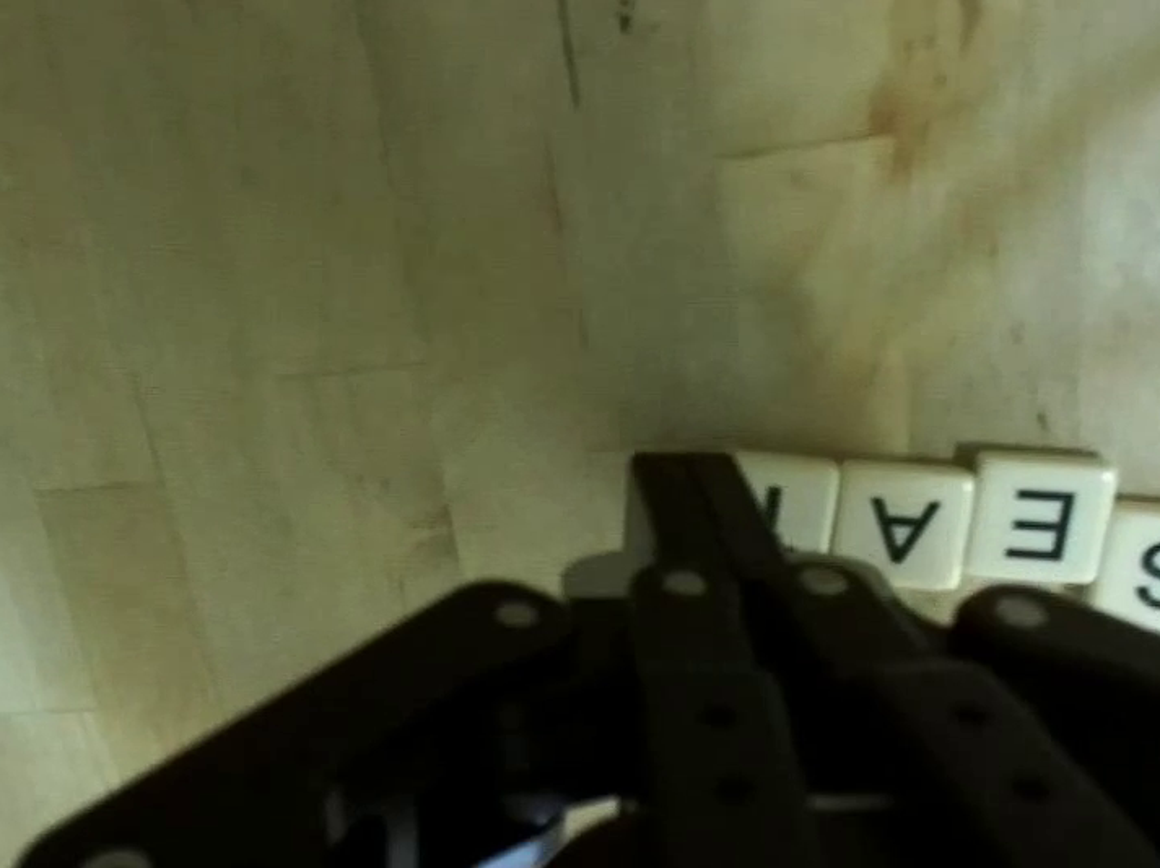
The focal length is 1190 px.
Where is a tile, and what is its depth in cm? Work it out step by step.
Location: (903, 516)
Endpoints: (839, 516), (967, 531)
Apparent span = √((967 − 839)² + (531 − 516)²) = 129 px
Actual span ≈ 1.8 cm
Distance = focal length × actual span ÷ apparent span = 1190 × 1.8 ÷ 129 = 16.6 cm
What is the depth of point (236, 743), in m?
0.10
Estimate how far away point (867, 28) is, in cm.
15.6
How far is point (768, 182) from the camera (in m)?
0.17
